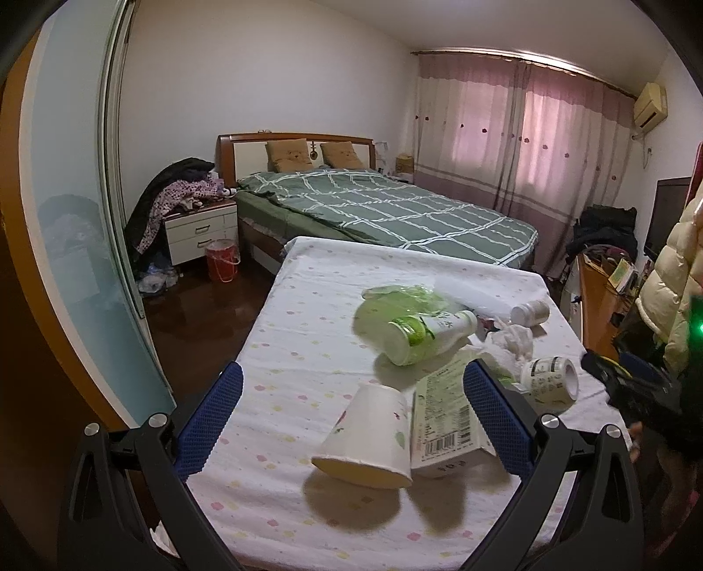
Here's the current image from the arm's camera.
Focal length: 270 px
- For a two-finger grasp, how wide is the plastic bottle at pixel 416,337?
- 0.055 m.
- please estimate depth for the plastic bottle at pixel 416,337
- 0.312 m.
